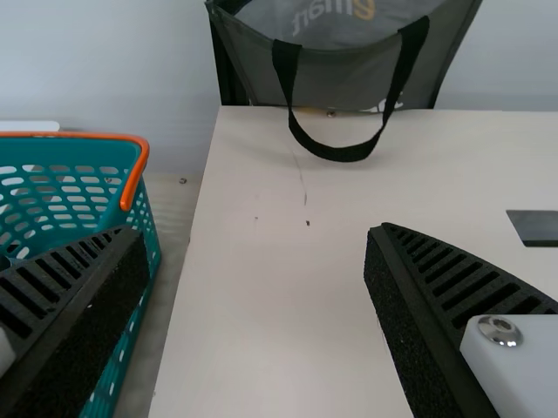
> what's the real distance the spot at pixel (482,139) to the spot at pixel (128,218)
My estimate is 47.6 cm.
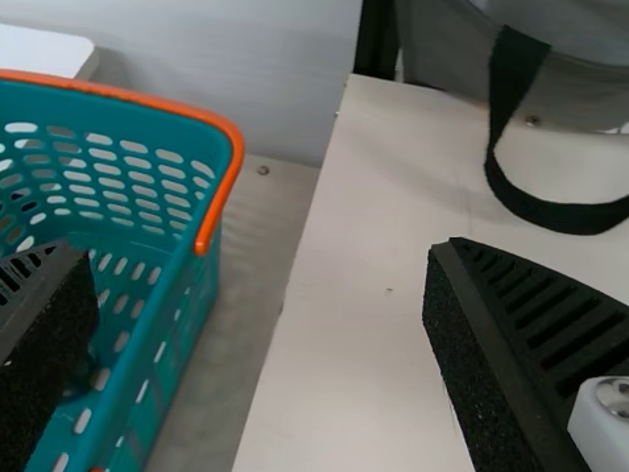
> what's the real distance the spot at pixel (580,65) to the spot at pixel (302,444)
My estimate is 25.9 cm.
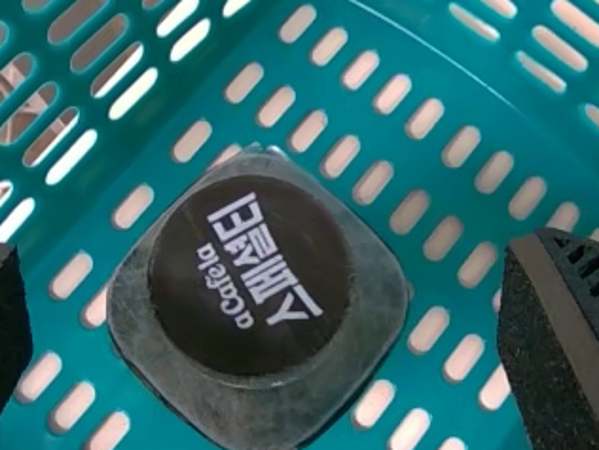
> what's the real distance the spot at pixel (133,318) to the spot at pixel (370,59)
My estimate is 19.5 cm.
